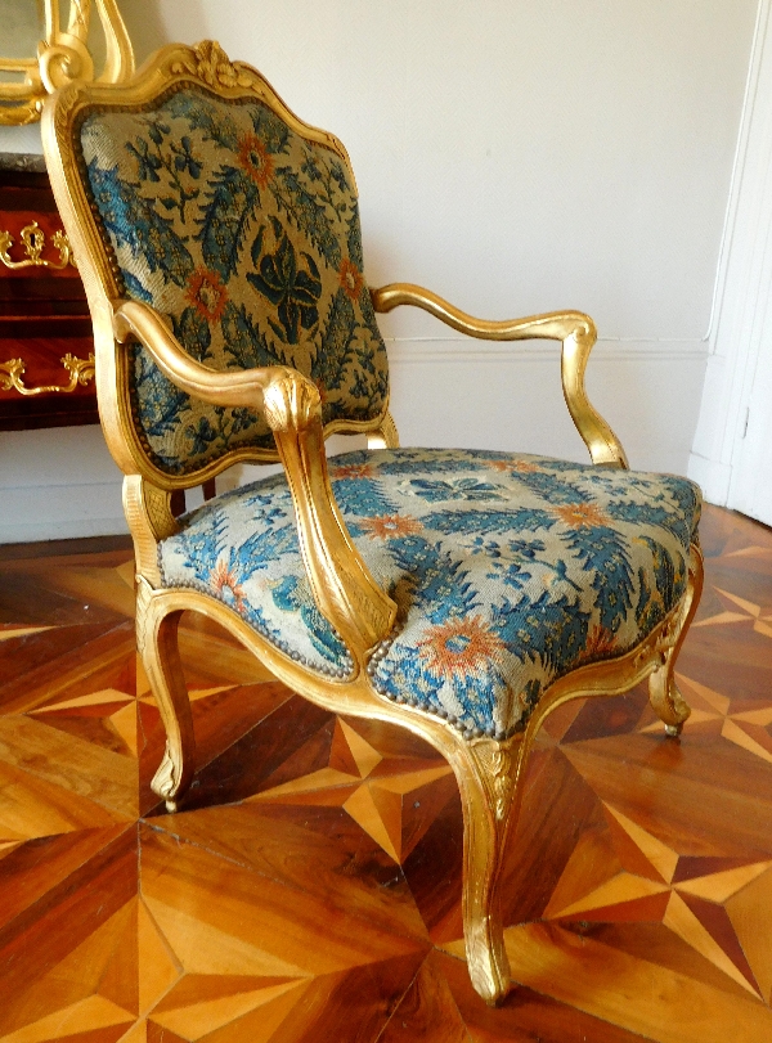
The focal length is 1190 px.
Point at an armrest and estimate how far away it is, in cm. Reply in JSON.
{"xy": [299, 463], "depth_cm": 138.0}
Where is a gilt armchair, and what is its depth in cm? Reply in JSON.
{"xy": [366, 524], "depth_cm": 154.7}
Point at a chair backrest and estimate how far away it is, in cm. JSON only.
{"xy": [214, 250], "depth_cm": 168.1}
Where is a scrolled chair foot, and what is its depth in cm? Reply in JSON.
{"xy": [169, 781], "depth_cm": 179.0}
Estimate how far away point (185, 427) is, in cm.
163.3
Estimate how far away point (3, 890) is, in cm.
163.7
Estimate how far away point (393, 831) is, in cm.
178.1
